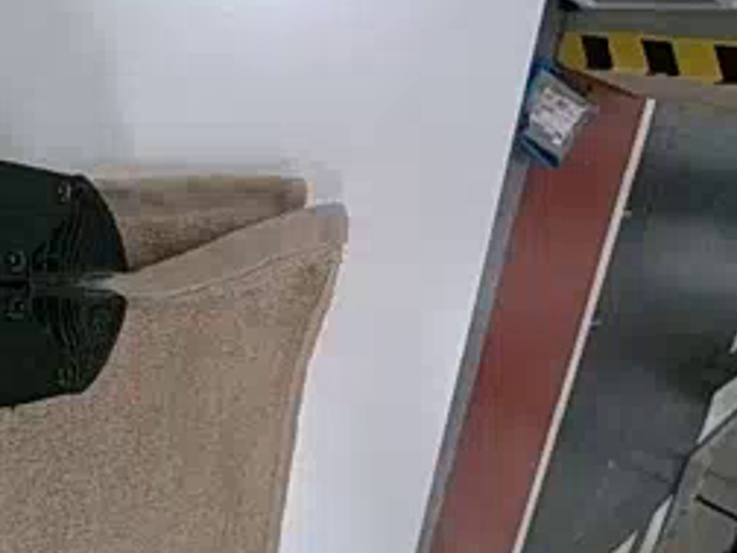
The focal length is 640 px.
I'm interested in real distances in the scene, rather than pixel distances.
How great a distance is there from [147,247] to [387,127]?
5.23 inches

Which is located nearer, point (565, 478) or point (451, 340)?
point (451, 340)

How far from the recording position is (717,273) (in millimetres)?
4471

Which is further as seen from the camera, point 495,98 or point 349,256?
point 495,98

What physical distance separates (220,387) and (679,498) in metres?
6.56

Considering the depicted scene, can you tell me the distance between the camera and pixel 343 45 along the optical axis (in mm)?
265

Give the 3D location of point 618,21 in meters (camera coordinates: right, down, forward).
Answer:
(0.706, -0.721, 1.825)

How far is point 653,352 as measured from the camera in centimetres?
391.3

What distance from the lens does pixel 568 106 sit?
185.0 centimetres

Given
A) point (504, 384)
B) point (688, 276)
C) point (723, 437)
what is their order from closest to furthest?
point (504, 384) → point (688, 276) → point (723, 437)

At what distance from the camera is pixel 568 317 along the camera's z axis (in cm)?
279.9

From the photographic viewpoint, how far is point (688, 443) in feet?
18.19

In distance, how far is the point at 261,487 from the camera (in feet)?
1.04

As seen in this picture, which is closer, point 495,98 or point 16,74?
point 16,74

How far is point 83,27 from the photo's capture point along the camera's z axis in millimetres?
187

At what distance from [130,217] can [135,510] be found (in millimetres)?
128

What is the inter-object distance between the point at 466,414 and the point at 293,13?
2.29m

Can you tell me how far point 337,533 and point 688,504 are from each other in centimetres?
657.7

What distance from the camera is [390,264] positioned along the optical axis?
1.117ft

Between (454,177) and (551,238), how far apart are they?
2.18 metres

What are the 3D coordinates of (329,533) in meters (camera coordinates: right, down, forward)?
(-0.024, 0.157, 0.382)

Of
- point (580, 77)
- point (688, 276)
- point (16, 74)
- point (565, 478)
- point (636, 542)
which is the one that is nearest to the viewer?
point (16, 74)

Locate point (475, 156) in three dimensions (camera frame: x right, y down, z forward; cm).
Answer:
(6.0, -6.8, 36.4)
